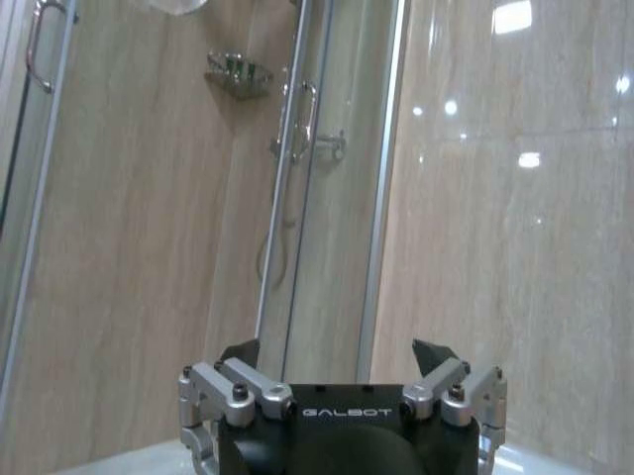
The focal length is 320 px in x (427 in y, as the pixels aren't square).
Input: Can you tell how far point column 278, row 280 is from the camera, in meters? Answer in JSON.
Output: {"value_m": 1.29}
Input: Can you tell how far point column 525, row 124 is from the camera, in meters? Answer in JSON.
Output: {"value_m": 0.88}
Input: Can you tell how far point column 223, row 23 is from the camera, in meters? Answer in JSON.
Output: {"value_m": 1.54}
